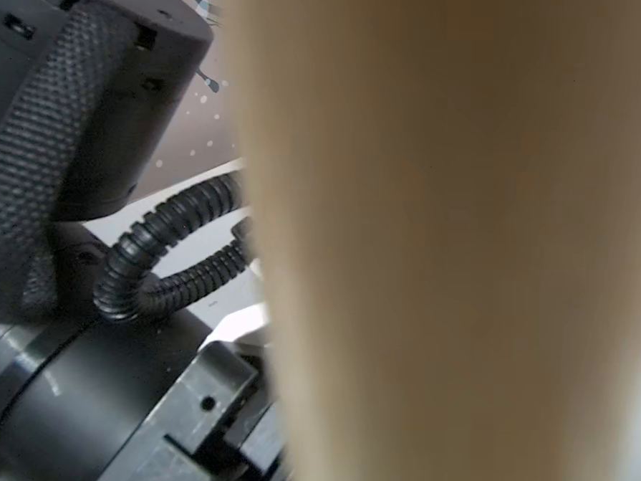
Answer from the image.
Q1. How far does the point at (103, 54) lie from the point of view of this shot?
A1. roughly 125 mm

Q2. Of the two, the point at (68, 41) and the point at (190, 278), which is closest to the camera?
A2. the point at (68, 41)

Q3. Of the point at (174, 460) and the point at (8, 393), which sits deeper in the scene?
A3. the point at (8, 393)

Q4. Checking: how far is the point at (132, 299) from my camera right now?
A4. roughly 138 mm

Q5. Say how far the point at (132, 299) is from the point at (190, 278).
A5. roughly 21 mm

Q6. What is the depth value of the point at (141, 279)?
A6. roughly 135 mm

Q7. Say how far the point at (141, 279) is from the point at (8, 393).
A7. roughly 42 mm

